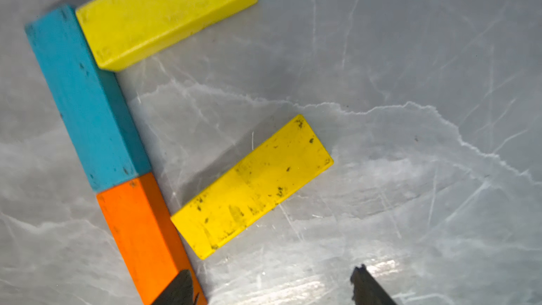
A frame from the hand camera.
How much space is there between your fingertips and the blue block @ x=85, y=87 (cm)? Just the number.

13.3

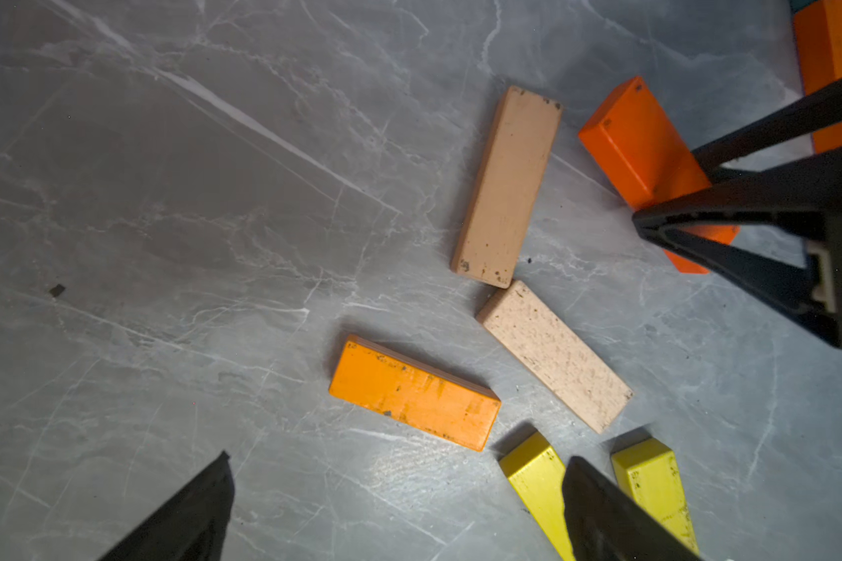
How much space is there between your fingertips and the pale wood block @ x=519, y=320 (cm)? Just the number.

10.2

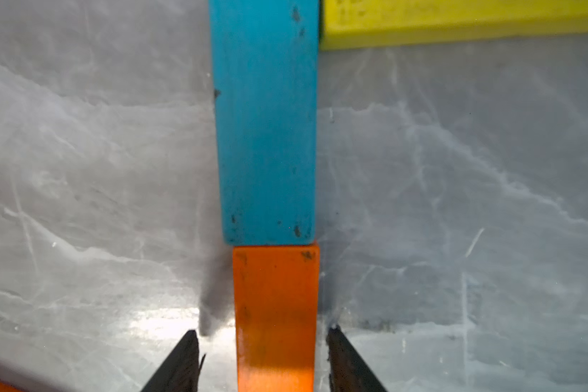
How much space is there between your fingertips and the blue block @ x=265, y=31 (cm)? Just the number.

10.0

